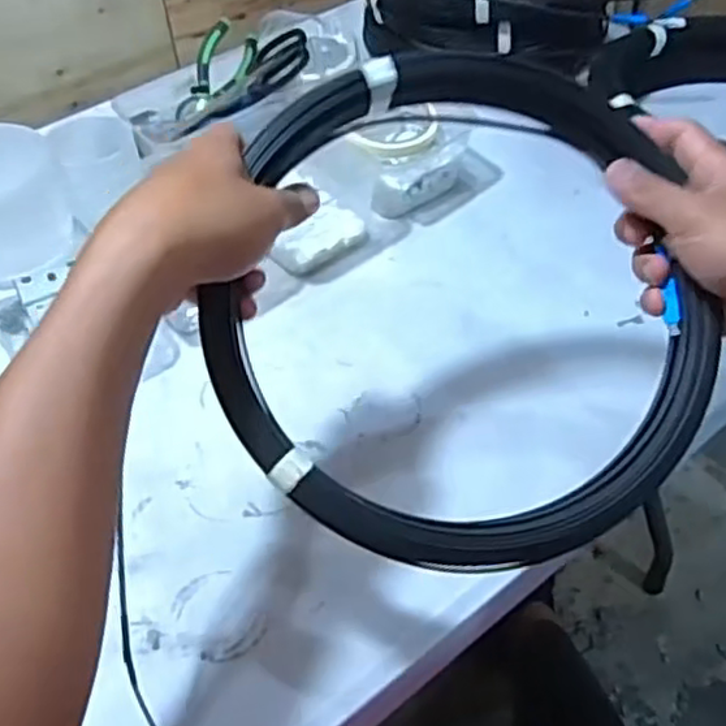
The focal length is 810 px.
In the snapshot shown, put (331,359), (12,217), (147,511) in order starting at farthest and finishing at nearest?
(12,217) → (331,359) → (147,511)

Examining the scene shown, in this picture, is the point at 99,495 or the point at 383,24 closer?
the point at 99,495

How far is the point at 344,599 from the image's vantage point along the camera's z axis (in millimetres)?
504

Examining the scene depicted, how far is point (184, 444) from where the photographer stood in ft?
1.957

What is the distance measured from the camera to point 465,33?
869 mm

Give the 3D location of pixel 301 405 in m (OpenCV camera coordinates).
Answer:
(-0.048, 0.033, 0.621)

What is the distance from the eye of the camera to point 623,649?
1211mm

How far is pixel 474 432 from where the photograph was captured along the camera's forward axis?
0.594 metres

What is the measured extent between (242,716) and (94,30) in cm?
89.2

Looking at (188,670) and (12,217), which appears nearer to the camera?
(188,670)

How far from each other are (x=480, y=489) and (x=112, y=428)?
29.5cm

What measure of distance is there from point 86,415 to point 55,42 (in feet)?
2.785

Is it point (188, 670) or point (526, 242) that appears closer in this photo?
point (188, 670)

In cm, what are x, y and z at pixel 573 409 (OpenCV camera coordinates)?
(15.6, 3.4, 59.9)

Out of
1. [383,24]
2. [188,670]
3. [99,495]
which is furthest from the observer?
[383,24]

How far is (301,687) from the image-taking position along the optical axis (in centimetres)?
46.0

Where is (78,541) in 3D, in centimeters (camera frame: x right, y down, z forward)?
(-11.0, 6.9, 30.8)

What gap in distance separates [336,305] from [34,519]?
1.438 ft

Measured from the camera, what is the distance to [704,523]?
135.7cm

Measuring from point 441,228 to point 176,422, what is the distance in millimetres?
321

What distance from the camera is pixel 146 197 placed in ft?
1.200

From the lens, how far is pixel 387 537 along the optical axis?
408 millimetres

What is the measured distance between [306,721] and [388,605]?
0.279ft
